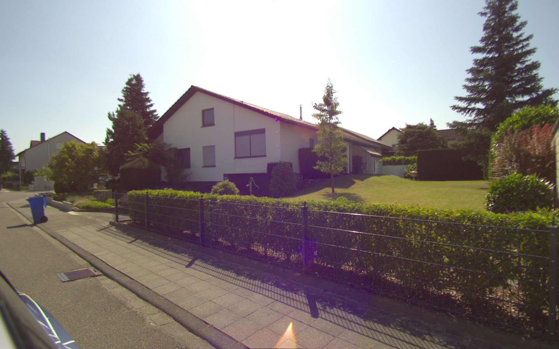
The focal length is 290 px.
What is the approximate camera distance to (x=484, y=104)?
15512 millimetres

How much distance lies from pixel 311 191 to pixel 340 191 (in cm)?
145

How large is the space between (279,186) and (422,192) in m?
6.38

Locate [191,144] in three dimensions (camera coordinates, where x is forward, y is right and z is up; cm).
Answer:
(2102, -607, 205)

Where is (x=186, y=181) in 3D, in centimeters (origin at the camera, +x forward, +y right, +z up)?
(2130, -653, -58)

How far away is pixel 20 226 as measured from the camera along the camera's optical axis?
30.8ft

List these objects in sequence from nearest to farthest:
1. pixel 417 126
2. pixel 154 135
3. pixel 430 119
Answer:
pixel 154 135 → pixel 417 126 → pixel 430 119

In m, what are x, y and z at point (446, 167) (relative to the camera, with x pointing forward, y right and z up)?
(24.39, 14.38, 0.50)

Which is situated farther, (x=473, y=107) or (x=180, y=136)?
(x=180, y=136)

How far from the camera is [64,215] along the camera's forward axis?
37.9 ft

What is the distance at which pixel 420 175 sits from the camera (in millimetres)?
25461

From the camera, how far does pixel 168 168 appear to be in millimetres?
19757

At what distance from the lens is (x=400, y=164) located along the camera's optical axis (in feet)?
92.5

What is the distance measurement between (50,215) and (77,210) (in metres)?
0.97

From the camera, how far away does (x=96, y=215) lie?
11774 millimetres

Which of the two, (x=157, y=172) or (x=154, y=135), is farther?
(x=154, y=135)

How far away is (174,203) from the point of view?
22.3ft

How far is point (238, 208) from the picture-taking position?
5230 millimetres

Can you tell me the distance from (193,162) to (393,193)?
14.0 meters

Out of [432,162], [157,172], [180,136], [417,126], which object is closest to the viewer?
[157,172]

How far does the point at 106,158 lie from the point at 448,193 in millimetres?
20881

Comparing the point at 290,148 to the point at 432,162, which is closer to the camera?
the point at 290,148

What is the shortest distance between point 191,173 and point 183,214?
15061 mm
